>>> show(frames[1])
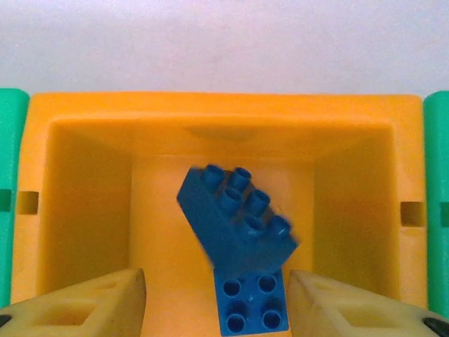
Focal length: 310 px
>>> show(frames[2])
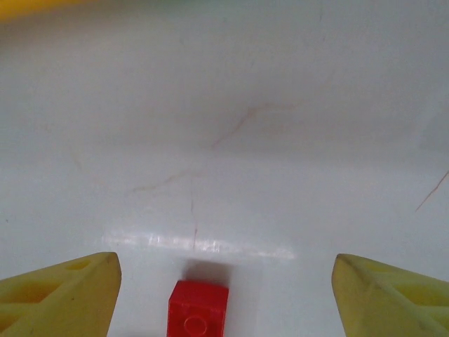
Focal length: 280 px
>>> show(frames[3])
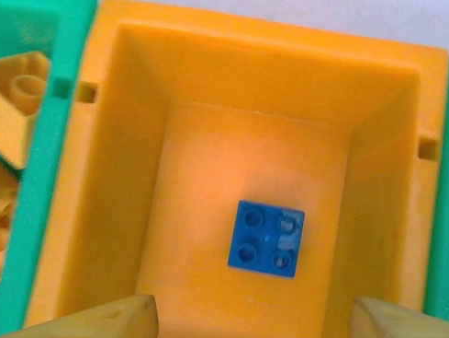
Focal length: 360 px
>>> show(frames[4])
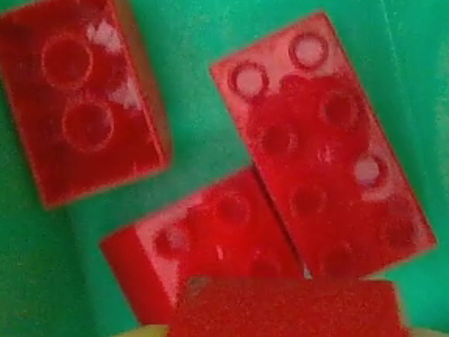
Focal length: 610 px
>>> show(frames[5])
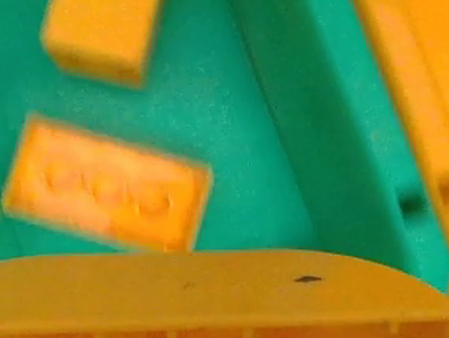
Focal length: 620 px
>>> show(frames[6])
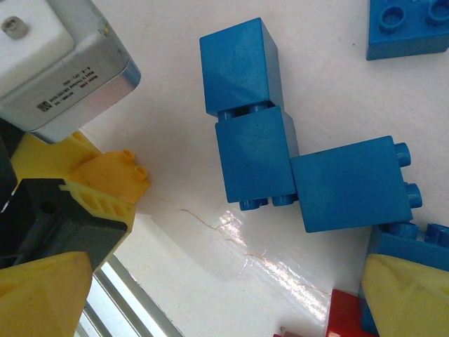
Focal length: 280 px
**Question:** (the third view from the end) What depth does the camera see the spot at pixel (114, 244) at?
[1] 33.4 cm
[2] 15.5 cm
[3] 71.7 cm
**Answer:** 2

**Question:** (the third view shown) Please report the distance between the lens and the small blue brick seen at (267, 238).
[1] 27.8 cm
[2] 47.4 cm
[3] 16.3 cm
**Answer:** 3

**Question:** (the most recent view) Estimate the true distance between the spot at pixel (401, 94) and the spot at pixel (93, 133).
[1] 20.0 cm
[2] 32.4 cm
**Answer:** 1

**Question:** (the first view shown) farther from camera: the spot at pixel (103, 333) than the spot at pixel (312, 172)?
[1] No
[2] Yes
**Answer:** 1

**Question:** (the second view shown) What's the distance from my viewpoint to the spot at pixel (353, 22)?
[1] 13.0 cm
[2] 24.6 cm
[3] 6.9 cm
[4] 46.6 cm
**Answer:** 1

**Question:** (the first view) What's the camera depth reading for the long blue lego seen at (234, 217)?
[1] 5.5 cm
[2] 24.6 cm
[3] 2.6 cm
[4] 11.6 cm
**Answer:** 4

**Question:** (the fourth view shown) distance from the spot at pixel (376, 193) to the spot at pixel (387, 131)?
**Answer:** 2.4 cm.

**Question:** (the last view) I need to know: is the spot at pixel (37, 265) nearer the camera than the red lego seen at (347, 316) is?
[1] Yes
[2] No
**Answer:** 1

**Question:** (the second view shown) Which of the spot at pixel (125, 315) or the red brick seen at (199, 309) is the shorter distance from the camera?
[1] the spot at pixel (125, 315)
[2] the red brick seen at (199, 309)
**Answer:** 2

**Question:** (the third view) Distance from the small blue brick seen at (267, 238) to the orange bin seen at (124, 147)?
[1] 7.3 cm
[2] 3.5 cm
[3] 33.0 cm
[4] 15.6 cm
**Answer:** 1

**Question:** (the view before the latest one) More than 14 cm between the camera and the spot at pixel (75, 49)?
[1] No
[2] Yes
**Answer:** 2

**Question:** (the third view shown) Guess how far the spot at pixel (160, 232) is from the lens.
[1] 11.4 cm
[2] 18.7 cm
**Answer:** 2

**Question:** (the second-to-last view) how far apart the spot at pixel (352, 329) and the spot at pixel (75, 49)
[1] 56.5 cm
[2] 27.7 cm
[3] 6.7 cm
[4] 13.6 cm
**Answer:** 4

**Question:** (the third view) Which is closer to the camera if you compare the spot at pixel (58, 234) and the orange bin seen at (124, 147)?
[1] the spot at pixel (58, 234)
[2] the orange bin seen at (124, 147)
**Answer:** 1

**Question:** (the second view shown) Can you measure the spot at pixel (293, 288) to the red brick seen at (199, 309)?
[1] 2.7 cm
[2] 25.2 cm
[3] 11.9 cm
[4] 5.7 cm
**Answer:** 4

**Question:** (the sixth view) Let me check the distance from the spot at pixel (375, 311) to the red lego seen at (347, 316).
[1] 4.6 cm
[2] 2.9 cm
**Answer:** 2

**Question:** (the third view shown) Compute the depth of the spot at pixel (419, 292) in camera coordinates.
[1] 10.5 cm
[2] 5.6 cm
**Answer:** 1

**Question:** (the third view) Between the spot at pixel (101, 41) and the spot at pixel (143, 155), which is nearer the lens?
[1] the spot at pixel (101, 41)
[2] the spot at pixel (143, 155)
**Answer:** 1

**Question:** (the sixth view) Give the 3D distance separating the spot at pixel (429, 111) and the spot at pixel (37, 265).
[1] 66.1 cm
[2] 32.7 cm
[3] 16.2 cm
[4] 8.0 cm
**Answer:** 3

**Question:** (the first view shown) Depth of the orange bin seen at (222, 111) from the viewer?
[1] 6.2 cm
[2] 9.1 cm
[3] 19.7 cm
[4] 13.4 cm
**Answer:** 2

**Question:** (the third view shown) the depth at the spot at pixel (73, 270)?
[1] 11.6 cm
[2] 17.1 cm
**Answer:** 1

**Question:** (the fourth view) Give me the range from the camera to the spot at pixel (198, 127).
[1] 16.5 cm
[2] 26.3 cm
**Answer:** 1

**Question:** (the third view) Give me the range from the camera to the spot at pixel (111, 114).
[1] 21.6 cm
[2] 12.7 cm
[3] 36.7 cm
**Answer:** 2

